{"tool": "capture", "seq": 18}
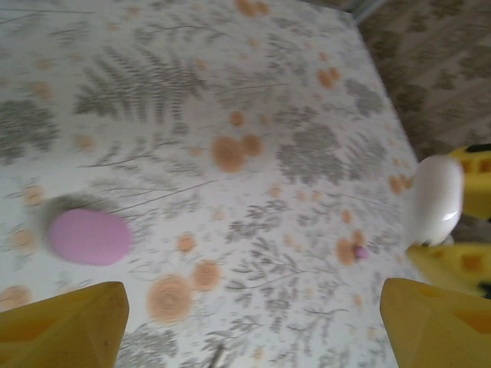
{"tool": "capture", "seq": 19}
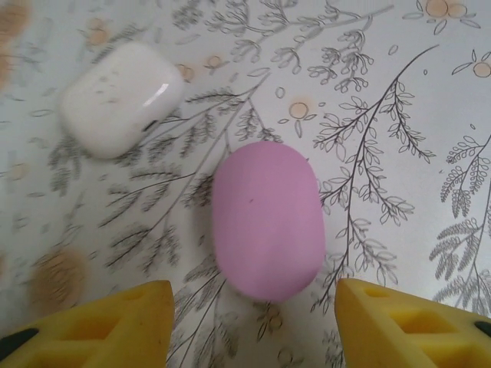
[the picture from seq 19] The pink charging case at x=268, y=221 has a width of 4cm.
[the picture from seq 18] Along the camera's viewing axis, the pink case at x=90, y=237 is 23cm out.
